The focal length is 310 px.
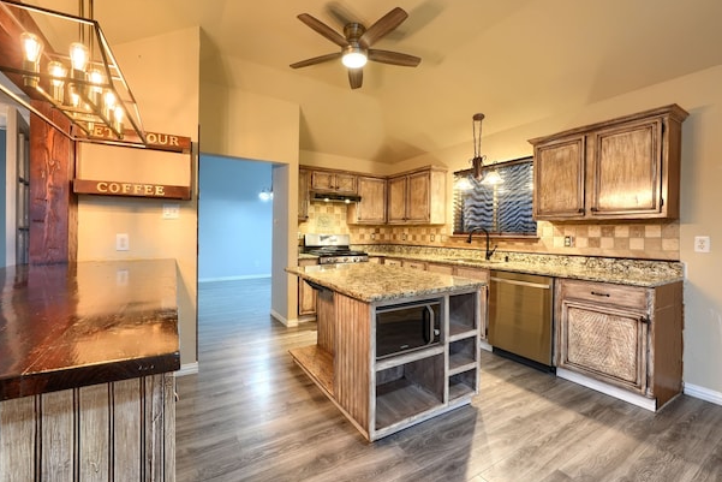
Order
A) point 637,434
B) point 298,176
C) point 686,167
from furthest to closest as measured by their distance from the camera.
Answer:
point 298,176 → point 686,167 → point 637,434

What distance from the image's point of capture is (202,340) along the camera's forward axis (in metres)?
3.55

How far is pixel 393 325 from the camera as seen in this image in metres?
2.34

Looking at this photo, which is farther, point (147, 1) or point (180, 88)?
point (180, 88)

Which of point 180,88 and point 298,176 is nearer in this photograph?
point 180,88

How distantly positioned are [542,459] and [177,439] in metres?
2.19

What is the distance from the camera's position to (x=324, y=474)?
5.46ft

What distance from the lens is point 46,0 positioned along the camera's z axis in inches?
76.9

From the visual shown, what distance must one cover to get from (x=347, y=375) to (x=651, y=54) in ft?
11.2

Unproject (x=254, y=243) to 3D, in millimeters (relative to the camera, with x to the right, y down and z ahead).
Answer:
(-2775, 54, 7987)

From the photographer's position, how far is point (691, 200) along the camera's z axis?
2511mm

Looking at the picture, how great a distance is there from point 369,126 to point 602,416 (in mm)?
4320

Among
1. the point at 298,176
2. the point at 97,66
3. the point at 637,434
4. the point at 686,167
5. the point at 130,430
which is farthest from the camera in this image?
the point at 298,176

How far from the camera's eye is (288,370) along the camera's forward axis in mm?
2842

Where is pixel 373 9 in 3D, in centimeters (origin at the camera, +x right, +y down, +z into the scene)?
(10, -198, 260)

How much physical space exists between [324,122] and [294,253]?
1968mm

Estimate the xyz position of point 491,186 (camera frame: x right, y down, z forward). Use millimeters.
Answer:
(1709, -711, 4066)

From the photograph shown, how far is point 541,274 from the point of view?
283 centimetres

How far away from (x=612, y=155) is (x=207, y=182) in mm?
7406

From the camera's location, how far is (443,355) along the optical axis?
2.13 meters

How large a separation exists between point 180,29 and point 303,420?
334cm

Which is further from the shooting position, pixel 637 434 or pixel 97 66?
pixel 637 434

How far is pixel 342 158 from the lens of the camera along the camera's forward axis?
521cm
